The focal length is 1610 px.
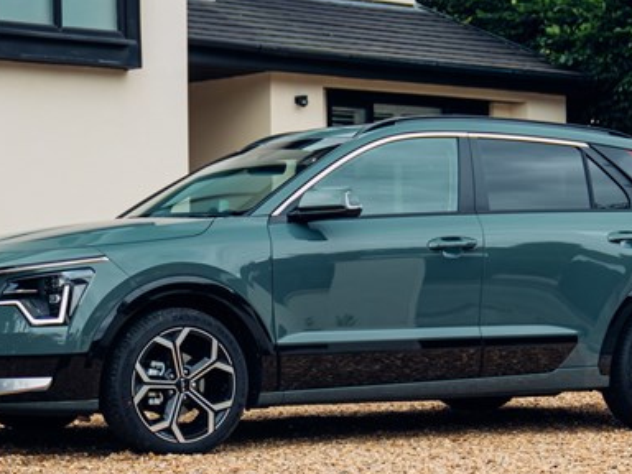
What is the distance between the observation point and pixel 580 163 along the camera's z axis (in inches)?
362

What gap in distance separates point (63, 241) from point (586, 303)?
9.47 ft

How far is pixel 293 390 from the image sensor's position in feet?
26.6

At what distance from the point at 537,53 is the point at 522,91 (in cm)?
66

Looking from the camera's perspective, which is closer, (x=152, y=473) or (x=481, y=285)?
(x=152, y=473)

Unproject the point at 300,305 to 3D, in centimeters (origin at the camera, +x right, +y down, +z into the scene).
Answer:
(-8, 35, 815)

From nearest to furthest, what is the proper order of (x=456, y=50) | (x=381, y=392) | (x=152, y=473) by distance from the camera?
(x=152, y=473)
(x=381, y=392)
(x=456, y=50)

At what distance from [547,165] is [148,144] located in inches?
190

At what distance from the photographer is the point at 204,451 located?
7735 mm

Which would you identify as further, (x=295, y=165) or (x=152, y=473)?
(x=295, y=165)

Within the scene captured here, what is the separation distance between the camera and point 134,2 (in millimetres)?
12818

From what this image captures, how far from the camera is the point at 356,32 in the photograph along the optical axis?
16039 millimetres

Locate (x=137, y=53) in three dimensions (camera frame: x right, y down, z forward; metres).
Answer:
(-1.42, -1.46, 12.86)

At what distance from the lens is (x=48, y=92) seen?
12530 millimetres

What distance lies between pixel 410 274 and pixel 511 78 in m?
8.26

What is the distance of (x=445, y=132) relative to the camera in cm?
885

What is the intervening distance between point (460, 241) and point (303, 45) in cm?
656

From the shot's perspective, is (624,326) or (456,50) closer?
(624,326)

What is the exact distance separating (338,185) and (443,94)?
8.16 metres

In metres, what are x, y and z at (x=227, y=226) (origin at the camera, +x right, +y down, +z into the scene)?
(-0.44, -0.05, 8.12)

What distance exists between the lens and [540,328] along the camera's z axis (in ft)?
28.5

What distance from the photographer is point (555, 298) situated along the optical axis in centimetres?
875

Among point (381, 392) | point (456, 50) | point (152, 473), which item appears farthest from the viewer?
point (456, 50)
